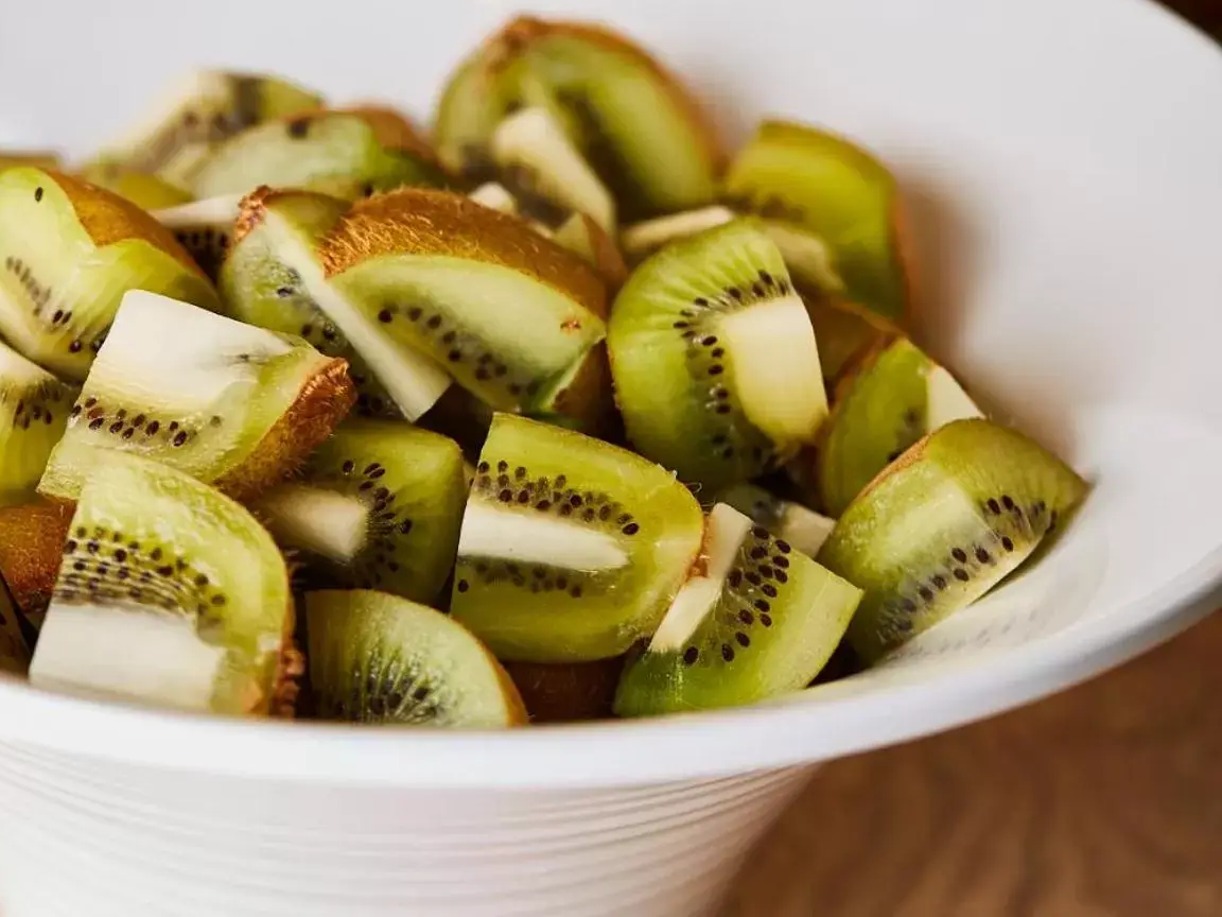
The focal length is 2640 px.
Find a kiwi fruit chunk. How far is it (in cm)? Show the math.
Location: (199, 400)
Edges: (71, 412), (353, 390)
Apparent size = √((353 − 71)² + (412 − 390)²) = 283 px
True size ≈ 3.4 cm
Depth = focal length × true size ÷ apparent size = 2640 × 3.4 ÷ 283 = 31.7 cm
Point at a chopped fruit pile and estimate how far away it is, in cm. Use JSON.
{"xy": [378, 402], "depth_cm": 33.4}
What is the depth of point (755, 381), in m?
0.34
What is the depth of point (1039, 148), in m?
0.37
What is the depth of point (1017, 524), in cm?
31.8
